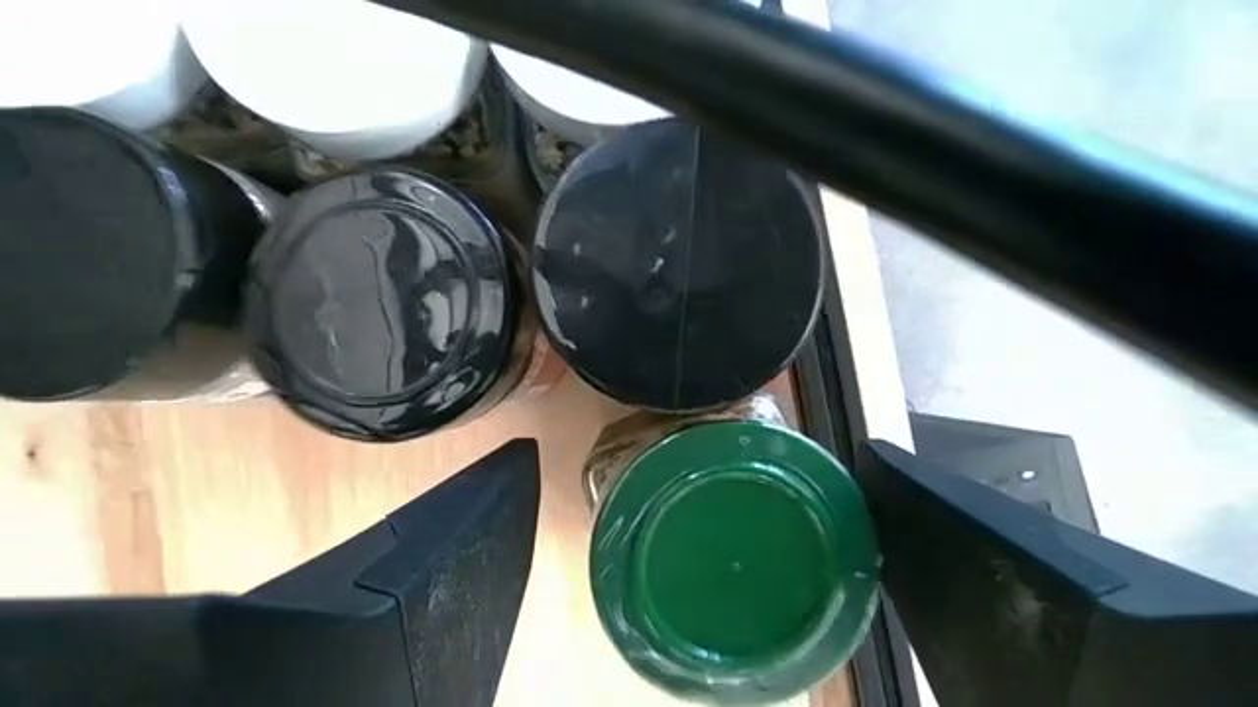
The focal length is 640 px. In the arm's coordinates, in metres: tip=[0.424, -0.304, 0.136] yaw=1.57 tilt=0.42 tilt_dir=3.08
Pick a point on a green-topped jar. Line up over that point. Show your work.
Green-topped jar: at (732, 560)
Spot straight below the gripper: (698, 462)
Error right in the image ≈ 0.003 m
Error up in the image ≈ -0.012 m
Image right, in the arm's axes = (cos(yaw), sin(yaw)) = (cos(1.57), sin(1.57)) = (0.001, 1.000)
Image up, in the arm's axes = (-sin(yaw), cos(yaw)) = (-1.000, 0.001)
Move = error right × image right + error up × image up = 0.003 × (0.001, 1.000) + (-0.012) × (-1.000, 0.001) = (0.012, 0.003) m
Target = tip + move = (0.424, -0.304) + (0.012, 0.003) = (0.436, -0.301) m
Length of the move = √(0.012² + 0.003²) = 0.012 m
Lined up before the move (within 0.02 m)? 0.012 < 0.02, so yes
